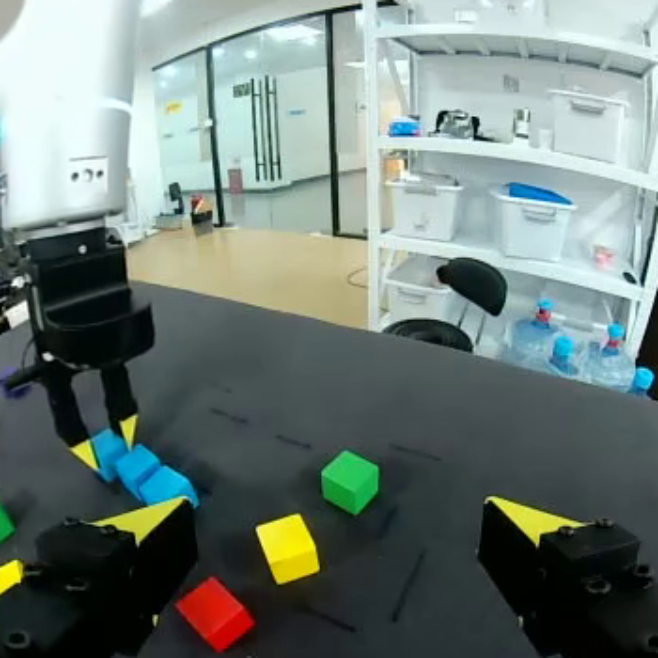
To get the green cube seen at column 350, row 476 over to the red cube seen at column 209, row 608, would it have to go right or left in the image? left
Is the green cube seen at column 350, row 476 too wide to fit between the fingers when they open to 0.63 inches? Yes
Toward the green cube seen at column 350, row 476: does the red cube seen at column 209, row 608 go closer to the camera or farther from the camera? farther
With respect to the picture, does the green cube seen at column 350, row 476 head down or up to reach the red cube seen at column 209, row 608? down
